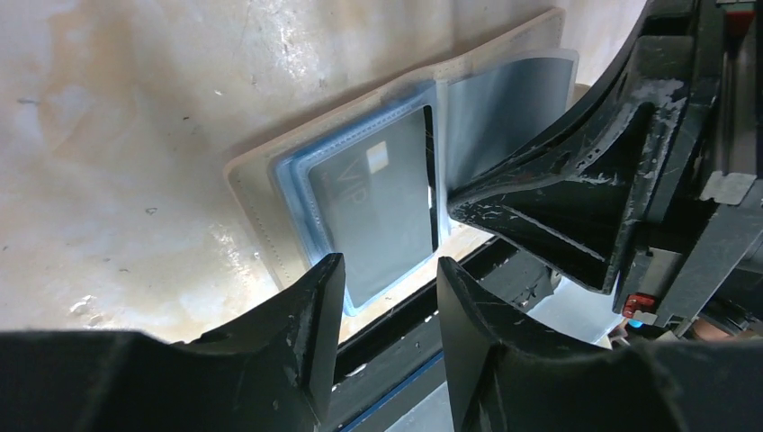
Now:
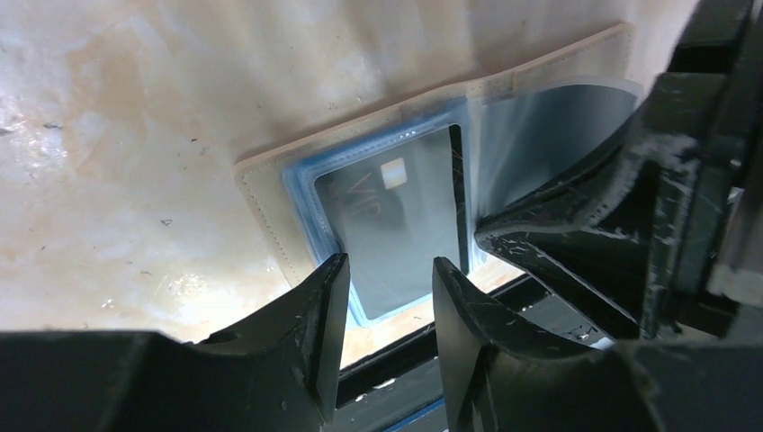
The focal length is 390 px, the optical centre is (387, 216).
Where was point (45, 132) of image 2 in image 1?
[19, 108]
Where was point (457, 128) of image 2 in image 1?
[429, 108]
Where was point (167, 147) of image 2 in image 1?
[158, 125]
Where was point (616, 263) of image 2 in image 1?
[580, 216]
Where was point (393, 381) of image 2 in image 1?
[364, 366]
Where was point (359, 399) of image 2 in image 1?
[333, 389]
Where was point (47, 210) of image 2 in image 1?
[13, 201]
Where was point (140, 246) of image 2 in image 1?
[121, 239]
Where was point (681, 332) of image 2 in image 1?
[652, 255]
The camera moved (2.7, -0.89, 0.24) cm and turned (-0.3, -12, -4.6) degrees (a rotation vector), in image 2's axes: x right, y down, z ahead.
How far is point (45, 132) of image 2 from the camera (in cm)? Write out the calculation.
Same point in image 1: (19, 108)
Lens distortion: small
Corrected for the turn = (19, 108) rotated by (0.3, 12, 4.6) degrees = (157, 100)
Shift in x = 157 - 45 = 112 px
Pixels from centre = 157 - 387 = -230 px
Depth = (focal length * move right - pixels from centre * move ahead) / shift = (390 * 2.7 - (-230) * 0.24) / 112 = (1053 - (-55.2)) / 112 = 1108.2 / 112 = 9.9 cm
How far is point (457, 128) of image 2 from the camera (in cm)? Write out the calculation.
Same point in image 1: (429, 108)
Lens distortion: small
Corrected for the turn = (429, 108) rotated by (0.3, 12, 4.6) degrees = (524, 108)
Shift in x = 524 - 457 = 67 px
Pixels from centre = 524 - 387 = 137 px
Depth = (focal length * move right - pixels from centre * move ahead) / shift = (390 * 2.7 - 137 * 0.24) / 67 = (1053 - 32.88) / 67 = 1020.12 / 67 = 15.2 cm
